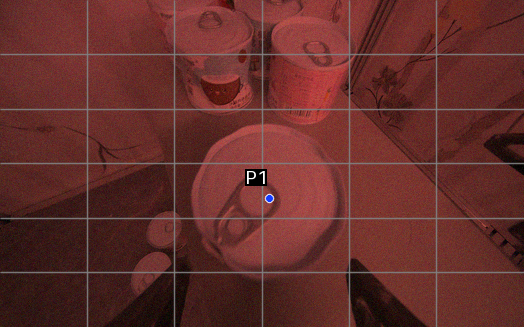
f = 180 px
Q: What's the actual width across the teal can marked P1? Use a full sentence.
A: The breadth of the teal can marked P1 is about 7.4 cm.
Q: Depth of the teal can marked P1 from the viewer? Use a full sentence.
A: In camera coordinates, the teal can marked P1 has a depth of 8.7 cm.
